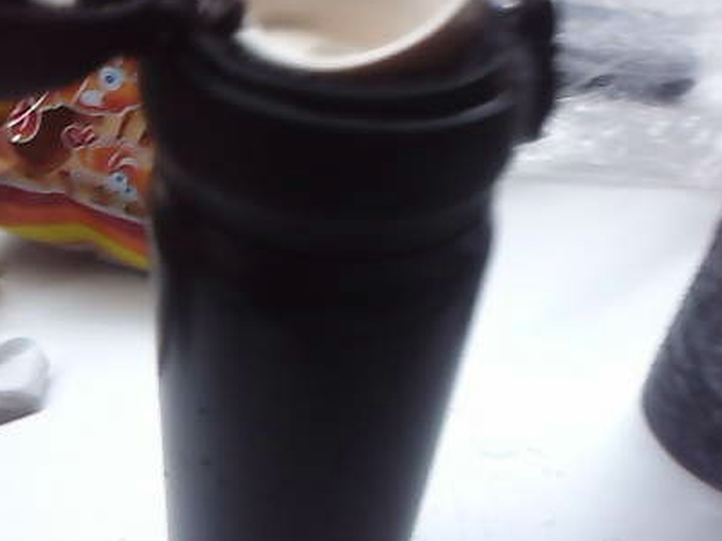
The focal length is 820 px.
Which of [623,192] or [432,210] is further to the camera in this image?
[623,192]

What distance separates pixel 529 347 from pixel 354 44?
0.256 metres

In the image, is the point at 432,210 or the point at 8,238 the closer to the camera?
the point at 432,210

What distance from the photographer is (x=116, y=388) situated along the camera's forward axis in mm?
314

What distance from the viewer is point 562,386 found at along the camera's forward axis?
13.51 inches

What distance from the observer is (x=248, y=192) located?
0.112 metres

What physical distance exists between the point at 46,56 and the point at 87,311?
26.3 centimetres

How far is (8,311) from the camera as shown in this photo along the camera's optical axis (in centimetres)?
33.6

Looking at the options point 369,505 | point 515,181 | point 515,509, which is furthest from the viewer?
point 515,181

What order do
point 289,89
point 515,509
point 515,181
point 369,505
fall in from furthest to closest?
point 515,181, point 515,509, point 369,505, point 289,89

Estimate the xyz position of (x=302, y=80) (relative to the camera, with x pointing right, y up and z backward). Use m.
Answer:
(-0.008, 0.025, -0.105)

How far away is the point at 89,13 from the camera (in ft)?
0.315

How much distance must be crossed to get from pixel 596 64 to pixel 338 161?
0.439 meters

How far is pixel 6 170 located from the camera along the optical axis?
1.057ft

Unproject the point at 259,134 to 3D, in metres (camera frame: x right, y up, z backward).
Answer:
(-0.013, 0.018, -0.107)

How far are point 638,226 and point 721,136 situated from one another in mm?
112

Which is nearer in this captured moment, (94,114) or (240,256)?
(240,256)

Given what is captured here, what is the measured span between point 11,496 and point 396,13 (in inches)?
8.93

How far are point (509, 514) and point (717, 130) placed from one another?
314mm

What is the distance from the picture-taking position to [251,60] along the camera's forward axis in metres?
0.107

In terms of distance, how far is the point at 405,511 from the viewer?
182 millimetres

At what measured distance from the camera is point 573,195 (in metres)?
0.449

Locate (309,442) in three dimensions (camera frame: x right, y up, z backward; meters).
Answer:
(-0.009, -0.030, -0.145)
